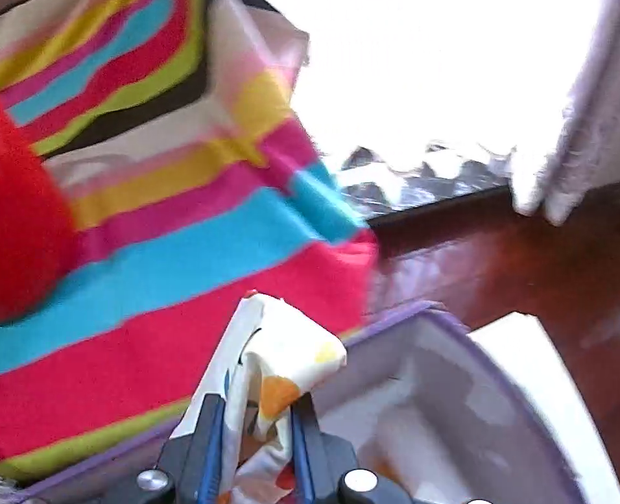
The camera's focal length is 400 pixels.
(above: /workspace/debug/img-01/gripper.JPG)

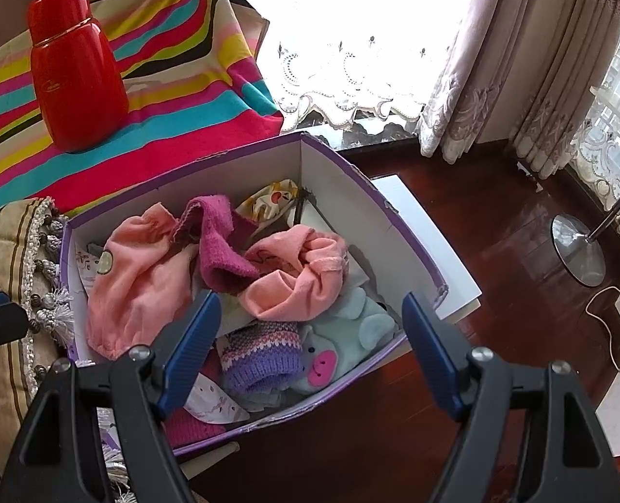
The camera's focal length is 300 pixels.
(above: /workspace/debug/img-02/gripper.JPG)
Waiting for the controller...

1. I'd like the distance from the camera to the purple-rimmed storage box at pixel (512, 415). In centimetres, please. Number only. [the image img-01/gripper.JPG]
20.8
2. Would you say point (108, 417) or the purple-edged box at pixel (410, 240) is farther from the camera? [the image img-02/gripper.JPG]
purple-edged box at pixel (410, 240)
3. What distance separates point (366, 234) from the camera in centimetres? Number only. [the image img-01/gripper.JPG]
30.5
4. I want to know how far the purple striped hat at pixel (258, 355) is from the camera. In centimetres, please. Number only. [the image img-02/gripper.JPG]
23.4
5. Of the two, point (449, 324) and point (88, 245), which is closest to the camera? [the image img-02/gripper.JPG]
point (449, 324)
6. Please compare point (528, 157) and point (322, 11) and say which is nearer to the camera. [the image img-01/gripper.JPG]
point (322, 11)
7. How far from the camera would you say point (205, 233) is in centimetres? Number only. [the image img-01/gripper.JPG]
29.0
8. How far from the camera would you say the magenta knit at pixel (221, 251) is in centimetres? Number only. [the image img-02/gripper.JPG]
21.9
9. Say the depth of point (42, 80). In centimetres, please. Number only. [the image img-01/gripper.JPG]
45.8
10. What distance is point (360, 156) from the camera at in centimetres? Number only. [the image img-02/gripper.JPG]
117.1
